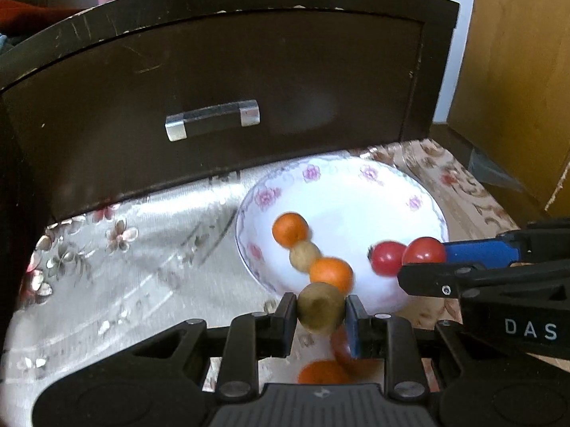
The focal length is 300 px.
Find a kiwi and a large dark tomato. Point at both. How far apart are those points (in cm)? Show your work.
Kiwi: pixel (319, 301), depth ~ 14.7 cm
Large dark tomato: pixel (423, 249), depth ~ 16.9 cm
Offset in the image plane ~ 6.6 cm
Depth offset = 16.9 - 14.7 = 2.2 cm
Total distance = sqrt(offset in the image plane**2 + depth offset**2) = sqrt(6.6**2 + 2.2**2) = 7.0 cm
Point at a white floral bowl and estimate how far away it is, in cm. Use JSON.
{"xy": [355, 202], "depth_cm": 30.1}
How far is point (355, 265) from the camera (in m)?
0.254
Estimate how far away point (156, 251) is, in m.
0.256
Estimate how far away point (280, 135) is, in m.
0.306
